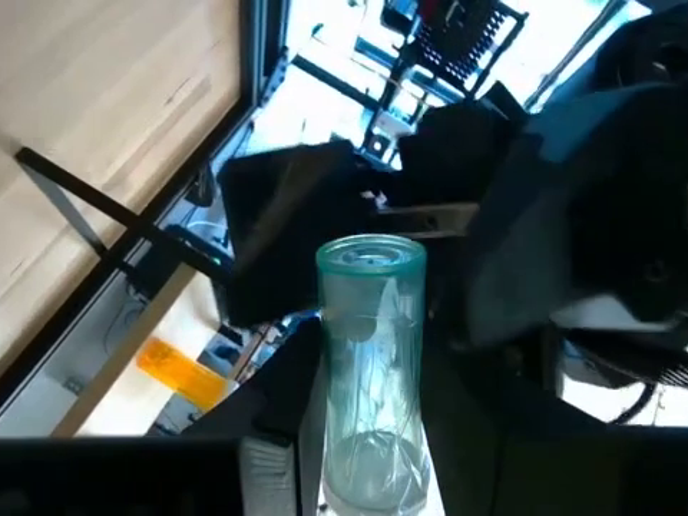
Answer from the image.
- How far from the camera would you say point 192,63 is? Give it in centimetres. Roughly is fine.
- It's about 44cm away.
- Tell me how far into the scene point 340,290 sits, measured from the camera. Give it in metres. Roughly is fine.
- Looks like 0.10m.
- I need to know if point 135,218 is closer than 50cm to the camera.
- Yep
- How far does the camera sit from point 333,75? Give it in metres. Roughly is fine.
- It's 3.35m away.
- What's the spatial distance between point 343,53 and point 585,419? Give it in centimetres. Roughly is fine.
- Looks like 390cm.
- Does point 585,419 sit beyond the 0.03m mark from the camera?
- Yep
